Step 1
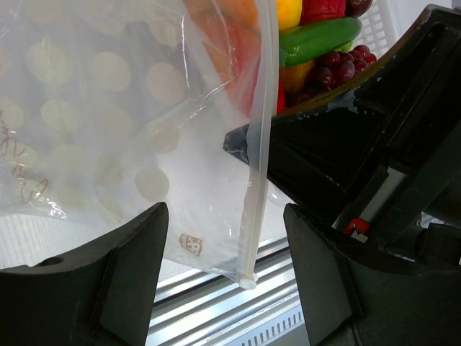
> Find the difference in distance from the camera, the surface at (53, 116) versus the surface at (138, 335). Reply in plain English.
Looks like 6.8 inches.
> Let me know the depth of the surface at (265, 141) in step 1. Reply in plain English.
That's 6.1 inches.
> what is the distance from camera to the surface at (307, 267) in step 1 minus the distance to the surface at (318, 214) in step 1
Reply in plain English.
My estimate is -1.4 inches.
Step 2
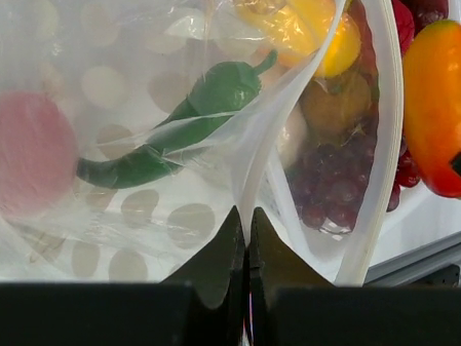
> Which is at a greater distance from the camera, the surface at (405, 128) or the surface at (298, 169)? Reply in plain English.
The surface at (298, 169) is more distant.
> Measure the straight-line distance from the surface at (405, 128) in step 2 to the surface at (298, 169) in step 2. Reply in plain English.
Roughly 3.7 inches.
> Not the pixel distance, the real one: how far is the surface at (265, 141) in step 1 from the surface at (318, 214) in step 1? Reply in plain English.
Estimated: 1.9 inches.
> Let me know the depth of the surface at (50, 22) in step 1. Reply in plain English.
Somewhere near 10.4 inches.
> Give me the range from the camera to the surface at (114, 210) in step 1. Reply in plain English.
Roughly 12.3 inches from the viewpoint.
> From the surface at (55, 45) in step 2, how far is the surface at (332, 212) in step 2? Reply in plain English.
~9.7 inches
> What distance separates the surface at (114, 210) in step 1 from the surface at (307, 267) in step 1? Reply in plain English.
They're about 10.2 inches apart.
